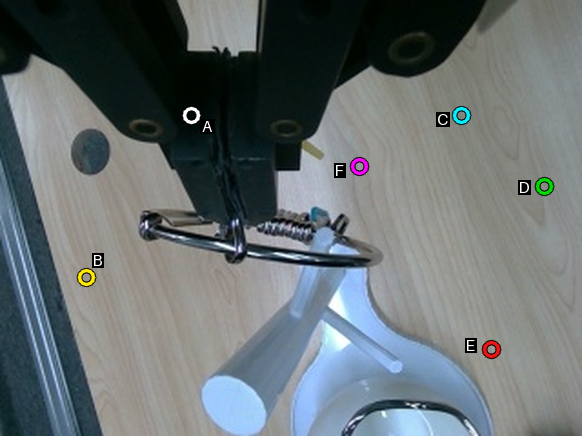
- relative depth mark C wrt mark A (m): 0.253
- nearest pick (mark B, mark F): mark F
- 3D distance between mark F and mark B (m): 0.307
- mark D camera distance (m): 0.320
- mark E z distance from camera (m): 0.332
